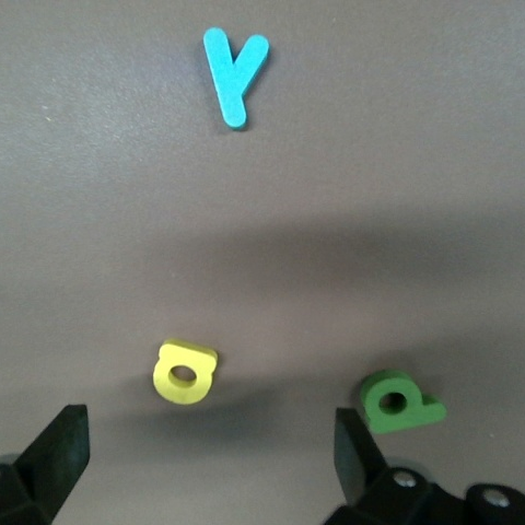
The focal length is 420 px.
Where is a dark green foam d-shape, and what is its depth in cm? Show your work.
Position in the image: (409, 409)
Endpoints: (396, 370), (409, 427)
Size in pixels = √((409 − 396)² + (427 − 370)²) = 58 px
Actual size ≈ 2.5 cm
Depth = focal length × actual size ÷ size in pixels = 420 × 2.5 ÷ 58 = 18.1 cm
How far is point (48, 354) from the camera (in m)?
0.18
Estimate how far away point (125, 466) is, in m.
0.19
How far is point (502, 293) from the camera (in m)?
0.17
